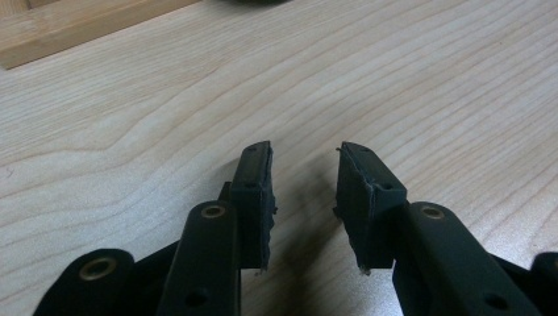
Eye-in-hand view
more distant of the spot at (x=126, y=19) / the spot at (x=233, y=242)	spot at (x=126, y=19)
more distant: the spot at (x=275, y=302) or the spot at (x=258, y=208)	spot at (x=275, y=302)
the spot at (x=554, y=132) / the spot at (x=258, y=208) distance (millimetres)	137
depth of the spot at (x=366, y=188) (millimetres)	73
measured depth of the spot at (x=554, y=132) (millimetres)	123
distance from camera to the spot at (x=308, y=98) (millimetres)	128
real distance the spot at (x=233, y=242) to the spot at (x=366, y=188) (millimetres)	36
